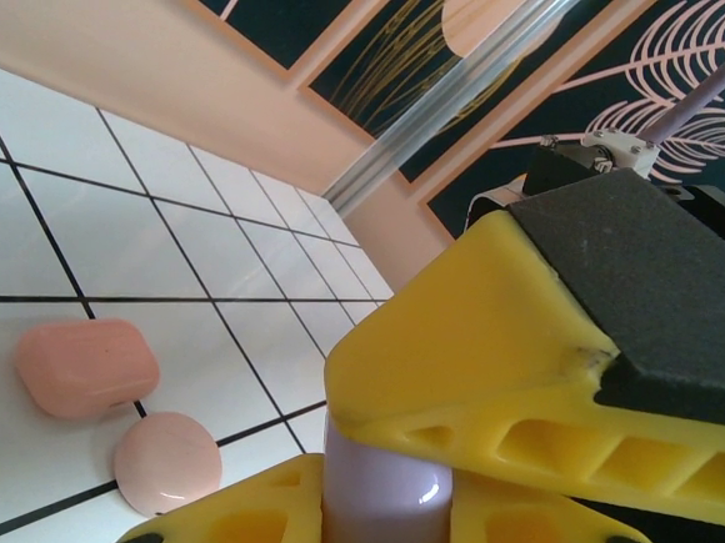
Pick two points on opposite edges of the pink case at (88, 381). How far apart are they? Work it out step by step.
True span ≈ 4.4 cm
Opposite edges: (81, 321), (93, 415)
Span in pixels = √((93 - 81)² + (415 - 321)²) = 95 px
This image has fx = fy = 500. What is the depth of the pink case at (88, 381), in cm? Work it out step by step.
Depth = focal length × true span / span in pixels = 500 × 4.4 / 95 = 23.2 cm
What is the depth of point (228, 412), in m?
0.294
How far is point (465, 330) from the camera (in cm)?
6.8
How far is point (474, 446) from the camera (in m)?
0.066
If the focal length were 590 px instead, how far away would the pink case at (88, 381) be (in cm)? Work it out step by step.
Depth = focal length × true span / span in pixels = 590 × 4.4 / 95 = 27.3 cm
